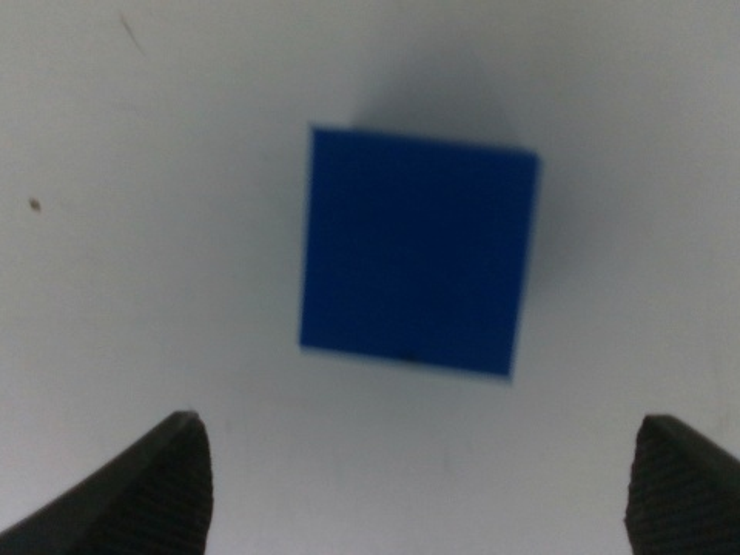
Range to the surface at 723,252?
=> About 195 mm
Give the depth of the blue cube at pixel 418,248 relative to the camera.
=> About 155 mm
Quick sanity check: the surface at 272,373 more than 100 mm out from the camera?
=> Yes
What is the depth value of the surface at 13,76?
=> About 211 mm
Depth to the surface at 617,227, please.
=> About 198 mm
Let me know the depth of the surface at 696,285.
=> About 198 mm
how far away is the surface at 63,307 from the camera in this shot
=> About 222 mm
